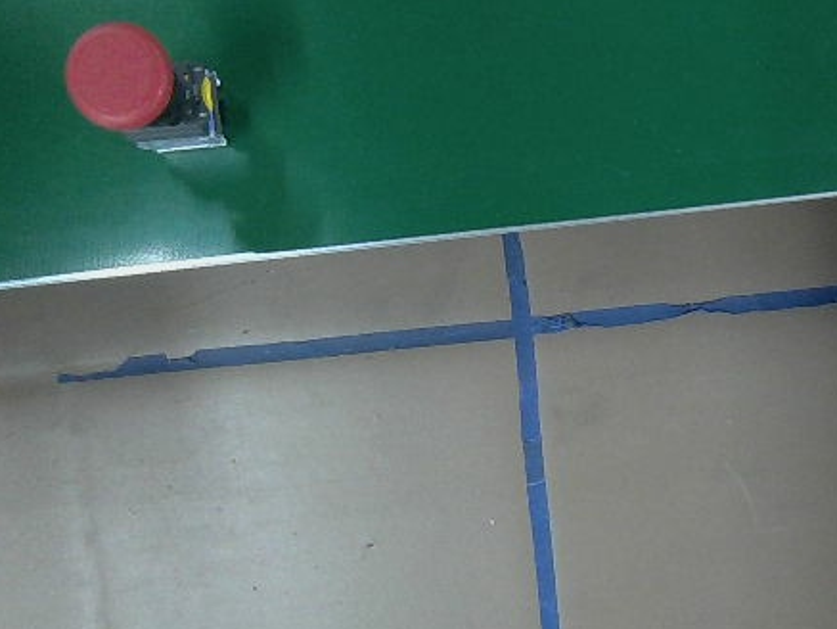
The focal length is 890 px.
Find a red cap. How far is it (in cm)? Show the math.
Position in the image: (117, 68)
Endpoints: (66, 76), (173, 76)
Apparent size = 173 − 66 = 107 px
Physical size ≈ 3.9 cm
Distance from the camera = focal length × physical size ÷ apparent size = 890 × 3.9 ÷ 107 = 32.4 cm
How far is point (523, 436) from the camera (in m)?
0.479
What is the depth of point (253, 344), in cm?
47.3
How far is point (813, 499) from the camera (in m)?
0.482
